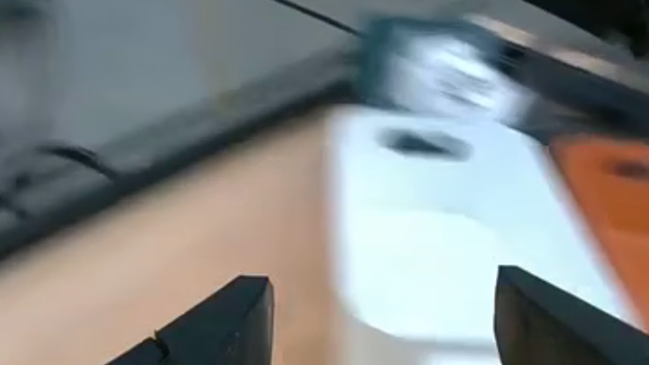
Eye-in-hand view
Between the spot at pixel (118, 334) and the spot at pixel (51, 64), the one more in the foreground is the spot at pixel (118, 334).
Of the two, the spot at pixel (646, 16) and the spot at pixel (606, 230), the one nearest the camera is the spot at pixel (646, 16).
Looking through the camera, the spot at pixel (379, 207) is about 431 millimetres away.
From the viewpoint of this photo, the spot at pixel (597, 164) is 411 millimetres away.
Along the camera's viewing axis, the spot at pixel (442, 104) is 472 millimetres out.
